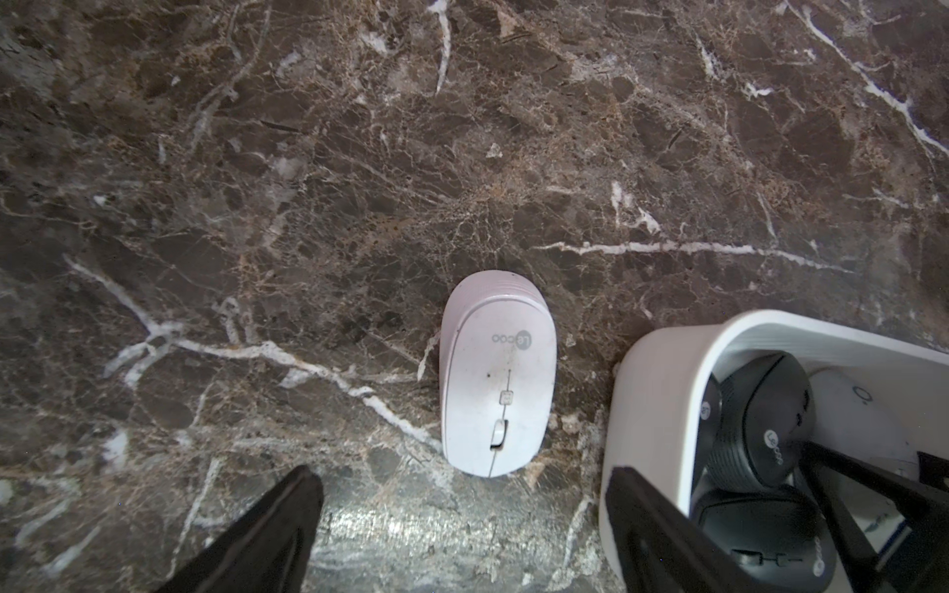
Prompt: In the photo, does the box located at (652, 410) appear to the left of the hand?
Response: No

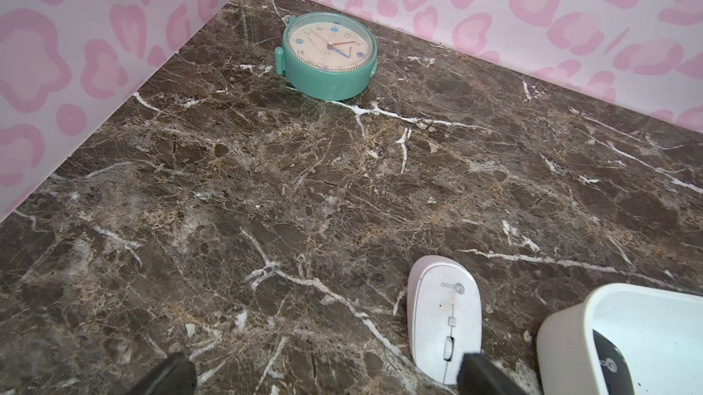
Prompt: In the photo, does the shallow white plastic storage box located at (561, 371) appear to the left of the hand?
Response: No

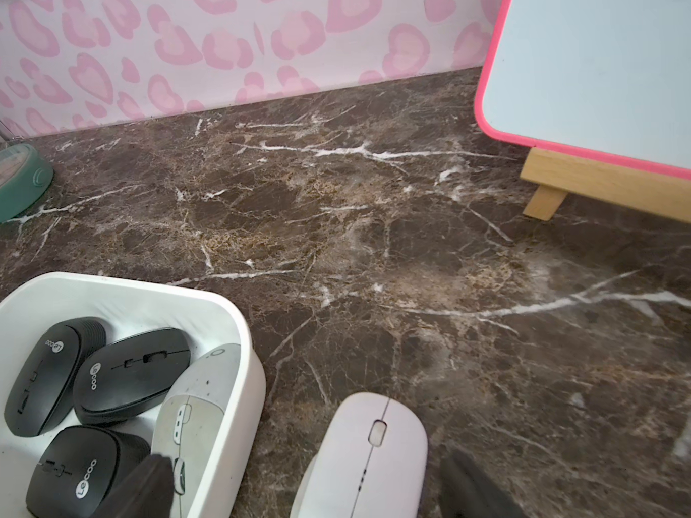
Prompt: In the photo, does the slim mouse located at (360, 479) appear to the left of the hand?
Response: No

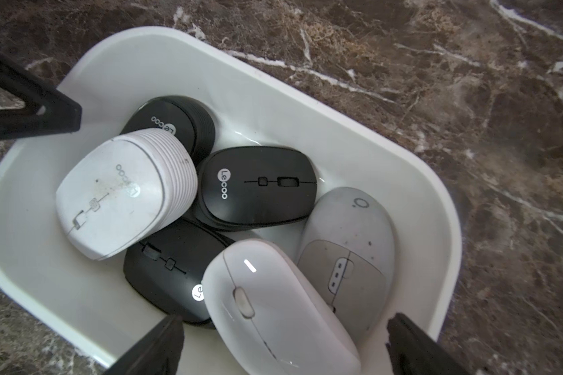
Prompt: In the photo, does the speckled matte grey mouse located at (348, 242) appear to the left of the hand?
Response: No

